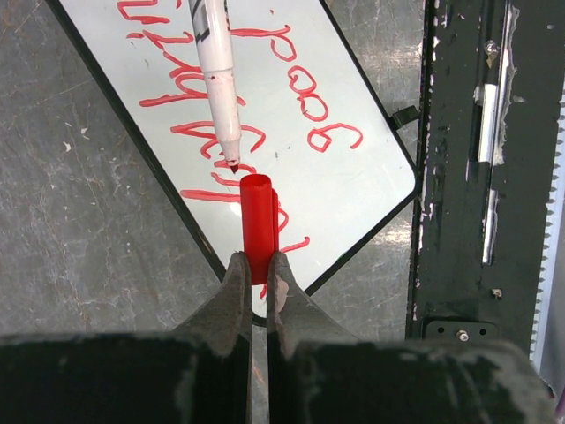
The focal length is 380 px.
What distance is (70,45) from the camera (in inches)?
14.41

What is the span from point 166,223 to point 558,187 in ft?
1.24

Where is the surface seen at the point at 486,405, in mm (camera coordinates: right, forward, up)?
(16, 31, -15)

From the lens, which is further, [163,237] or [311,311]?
[163,237]

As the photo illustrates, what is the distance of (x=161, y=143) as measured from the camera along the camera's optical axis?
221mm

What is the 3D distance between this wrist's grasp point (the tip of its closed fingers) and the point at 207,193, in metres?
0.09

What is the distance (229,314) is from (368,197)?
0.23m

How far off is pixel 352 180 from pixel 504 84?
0.18 metres

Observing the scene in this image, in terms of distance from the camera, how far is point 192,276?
39.9 cm

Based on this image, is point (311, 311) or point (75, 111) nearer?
point (311, 311)

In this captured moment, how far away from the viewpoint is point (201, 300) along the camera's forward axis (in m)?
0.40

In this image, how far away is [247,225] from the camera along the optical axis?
0.435 ft

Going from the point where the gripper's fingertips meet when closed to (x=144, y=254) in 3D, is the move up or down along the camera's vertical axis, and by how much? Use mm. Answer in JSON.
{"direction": "down", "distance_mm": 26}

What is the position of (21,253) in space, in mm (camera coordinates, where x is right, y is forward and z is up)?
(-289, 407, -46)

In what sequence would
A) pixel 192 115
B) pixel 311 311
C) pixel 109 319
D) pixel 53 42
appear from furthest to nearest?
pixel 109 319, pixel 53 42, pixel 192 115, pixel 311 311

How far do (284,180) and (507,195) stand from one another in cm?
23.1

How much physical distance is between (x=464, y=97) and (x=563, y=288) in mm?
208

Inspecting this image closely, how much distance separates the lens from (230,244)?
232 mm

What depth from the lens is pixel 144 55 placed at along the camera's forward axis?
227 mm

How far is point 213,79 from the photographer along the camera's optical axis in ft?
0.35

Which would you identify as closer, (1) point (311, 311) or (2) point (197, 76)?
(1) point (311, 311)

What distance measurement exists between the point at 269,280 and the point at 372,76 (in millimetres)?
296

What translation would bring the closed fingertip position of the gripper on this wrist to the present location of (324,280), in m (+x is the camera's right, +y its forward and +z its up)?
(0.037, 0.115, -0.028)

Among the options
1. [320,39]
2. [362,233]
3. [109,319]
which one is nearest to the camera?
[362,233]

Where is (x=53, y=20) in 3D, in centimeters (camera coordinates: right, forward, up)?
(-22.5, 36.3, 18.8)

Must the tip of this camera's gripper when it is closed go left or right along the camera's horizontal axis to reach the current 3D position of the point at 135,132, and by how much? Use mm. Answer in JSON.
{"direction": "left", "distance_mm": 76}

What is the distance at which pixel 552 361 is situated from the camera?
1.280ft
